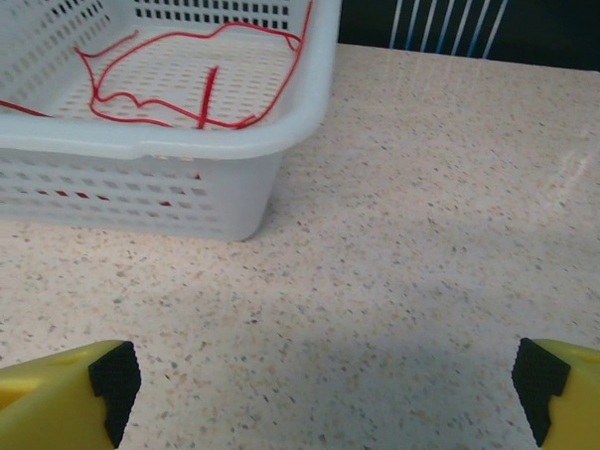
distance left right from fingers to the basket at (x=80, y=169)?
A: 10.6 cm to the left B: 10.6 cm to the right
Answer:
A
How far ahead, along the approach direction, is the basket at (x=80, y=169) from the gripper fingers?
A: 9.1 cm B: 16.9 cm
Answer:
A
